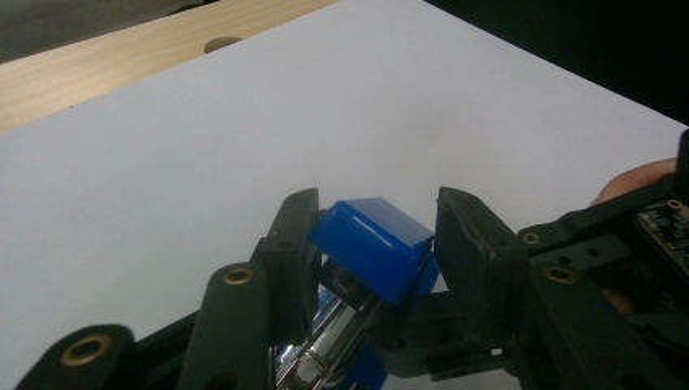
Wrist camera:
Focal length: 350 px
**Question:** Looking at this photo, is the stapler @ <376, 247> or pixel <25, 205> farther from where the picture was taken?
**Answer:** pixel <25, 205>

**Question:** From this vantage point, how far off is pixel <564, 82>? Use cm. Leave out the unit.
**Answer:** 38.7

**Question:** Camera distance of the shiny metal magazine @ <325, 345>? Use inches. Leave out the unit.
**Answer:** 4.3

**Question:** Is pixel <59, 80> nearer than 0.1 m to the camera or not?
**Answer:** No.

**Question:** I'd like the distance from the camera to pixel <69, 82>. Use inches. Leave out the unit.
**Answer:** 11.0

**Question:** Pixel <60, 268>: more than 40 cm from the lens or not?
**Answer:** No.

